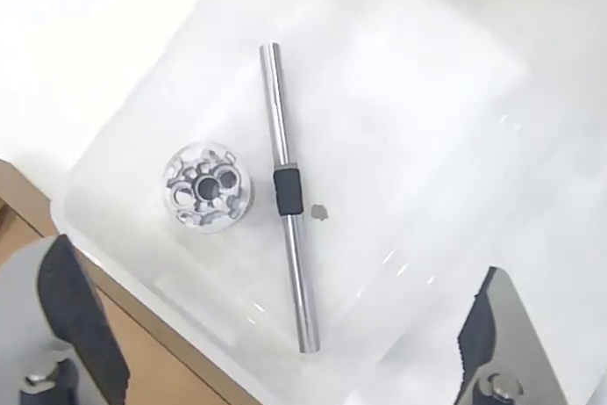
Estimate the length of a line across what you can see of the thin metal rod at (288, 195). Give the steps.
Actual size ~ 22.4 cm
Endpoints: (270, 43), (308, 352)
Apparent size = sqrt((308 - 270)**2 + (352 - 43)**2) = 311 px
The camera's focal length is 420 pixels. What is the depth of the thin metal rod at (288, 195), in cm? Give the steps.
Distance from the camera = focal length * actual size / apparent size = 420 * 22.4 / 311 = 30.3 cm
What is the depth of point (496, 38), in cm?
28.4
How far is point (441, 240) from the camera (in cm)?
30.0
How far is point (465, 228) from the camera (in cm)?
29.7
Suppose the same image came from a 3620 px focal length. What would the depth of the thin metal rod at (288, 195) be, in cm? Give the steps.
Distance from the camera = focal length * actual size / apparent size = 3620 * 22.4 / 311 = 260.7 cm
